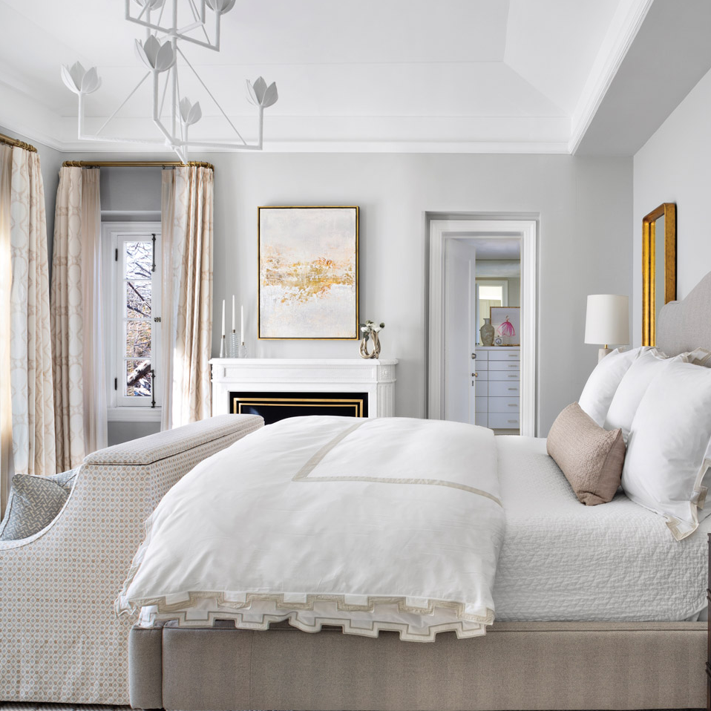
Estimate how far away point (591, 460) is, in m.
1.934
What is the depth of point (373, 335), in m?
4.652
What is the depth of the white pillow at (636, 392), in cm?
226.4
